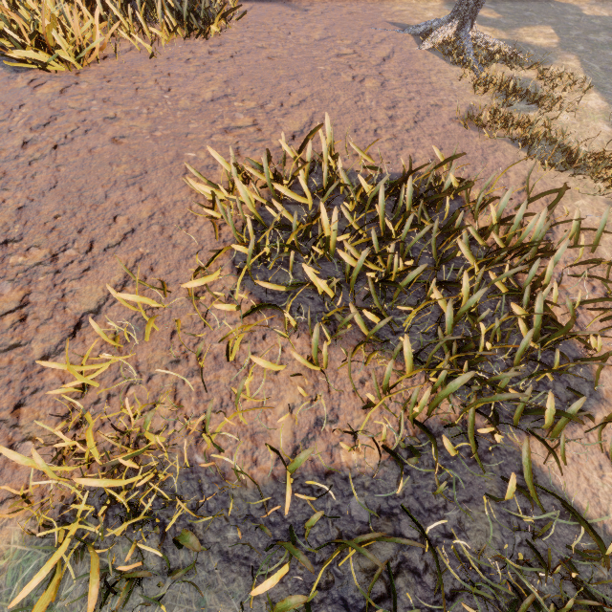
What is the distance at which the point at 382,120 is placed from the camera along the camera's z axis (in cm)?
682

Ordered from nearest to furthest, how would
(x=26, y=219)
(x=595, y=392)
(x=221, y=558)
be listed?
(x=221, y=558) → (x=595, y=392) → (x=26, y=219)

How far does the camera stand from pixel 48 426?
3.08 m

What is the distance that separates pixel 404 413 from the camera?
3432mm

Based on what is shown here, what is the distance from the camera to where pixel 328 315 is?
12.8ft

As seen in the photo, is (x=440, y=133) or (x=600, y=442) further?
(x=440, y=133)

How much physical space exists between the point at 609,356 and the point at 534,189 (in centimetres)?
366

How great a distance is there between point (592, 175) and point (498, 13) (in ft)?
31.9

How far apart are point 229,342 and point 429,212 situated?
13.5ft

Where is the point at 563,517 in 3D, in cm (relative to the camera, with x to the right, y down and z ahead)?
(256, 210, 304)

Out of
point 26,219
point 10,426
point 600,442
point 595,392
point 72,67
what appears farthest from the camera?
point 72,67

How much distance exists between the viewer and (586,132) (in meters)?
7.20

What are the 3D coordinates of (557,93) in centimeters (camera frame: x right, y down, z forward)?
(674, -569, 819)

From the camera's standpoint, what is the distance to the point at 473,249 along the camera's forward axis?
4.94 m

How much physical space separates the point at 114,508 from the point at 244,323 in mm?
2138

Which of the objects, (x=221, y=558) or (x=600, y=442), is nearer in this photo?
(x=221, y=558)

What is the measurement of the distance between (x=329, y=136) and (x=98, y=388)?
5.01m

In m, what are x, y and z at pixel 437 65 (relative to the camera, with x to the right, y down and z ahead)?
(3.76, -6.87, 8.74)

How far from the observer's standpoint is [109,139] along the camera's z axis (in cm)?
549

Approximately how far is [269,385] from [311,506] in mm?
1224

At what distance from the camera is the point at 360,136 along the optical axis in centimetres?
640

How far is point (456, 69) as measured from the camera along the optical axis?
8672mm

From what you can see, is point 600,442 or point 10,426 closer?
point 10,426
